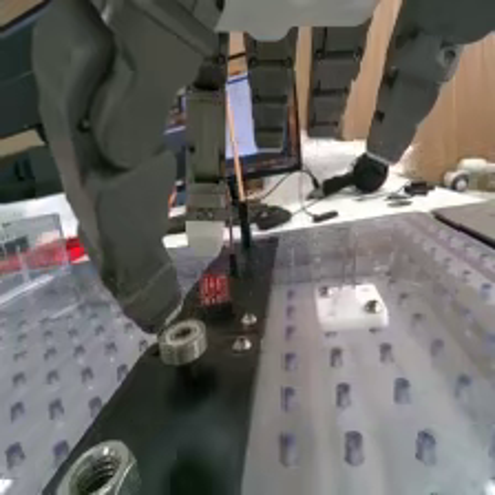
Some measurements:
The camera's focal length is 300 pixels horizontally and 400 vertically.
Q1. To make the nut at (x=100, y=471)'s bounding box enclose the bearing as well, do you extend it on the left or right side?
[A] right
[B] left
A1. A

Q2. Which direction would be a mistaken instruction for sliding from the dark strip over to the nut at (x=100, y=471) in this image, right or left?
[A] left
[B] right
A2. B

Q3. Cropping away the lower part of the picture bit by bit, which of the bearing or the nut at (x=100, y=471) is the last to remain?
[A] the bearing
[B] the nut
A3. A

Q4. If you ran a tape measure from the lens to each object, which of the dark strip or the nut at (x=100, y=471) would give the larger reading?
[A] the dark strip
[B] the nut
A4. A

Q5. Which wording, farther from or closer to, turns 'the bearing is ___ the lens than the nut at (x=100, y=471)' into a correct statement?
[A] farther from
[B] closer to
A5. A

